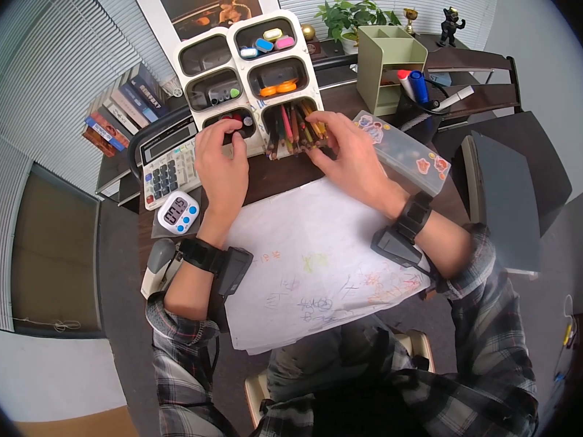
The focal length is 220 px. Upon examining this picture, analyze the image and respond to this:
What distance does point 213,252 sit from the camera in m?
0.287

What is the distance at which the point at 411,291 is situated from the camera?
0.264 m

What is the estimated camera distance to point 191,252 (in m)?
0.276

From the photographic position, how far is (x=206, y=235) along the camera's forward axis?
0.932 feet

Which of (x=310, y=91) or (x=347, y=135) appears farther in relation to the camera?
(x=310, y=91)

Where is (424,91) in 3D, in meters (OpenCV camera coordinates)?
(0.197, -0.182, 0.246)

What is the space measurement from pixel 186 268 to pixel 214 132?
7.36 inches

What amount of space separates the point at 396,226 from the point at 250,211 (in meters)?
0.208

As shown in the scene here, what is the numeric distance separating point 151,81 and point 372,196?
2.988 ft

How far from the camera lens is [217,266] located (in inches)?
11.22

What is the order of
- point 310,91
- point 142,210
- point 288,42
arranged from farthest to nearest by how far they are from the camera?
point 142,210
point 310,91
point 288,42

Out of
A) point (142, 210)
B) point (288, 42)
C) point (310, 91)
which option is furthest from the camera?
point (142, 210)

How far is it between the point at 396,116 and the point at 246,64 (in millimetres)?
261

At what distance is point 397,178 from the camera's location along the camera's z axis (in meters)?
0.326

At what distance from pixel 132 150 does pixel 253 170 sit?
0.975 ft

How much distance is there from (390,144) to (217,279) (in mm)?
341

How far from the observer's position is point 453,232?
0.236 metres

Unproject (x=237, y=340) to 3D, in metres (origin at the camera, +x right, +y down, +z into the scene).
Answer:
(-0.073, 0.171, 0.273)

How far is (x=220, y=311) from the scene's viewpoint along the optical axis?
295mm

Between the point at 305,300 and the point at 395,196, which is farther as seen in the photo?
the point at 305,300

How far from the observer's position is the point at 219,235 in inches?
11.48

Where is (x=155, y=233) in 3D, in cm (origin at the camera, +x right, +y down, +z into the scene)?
(-24.7, 3.0, 35.3)
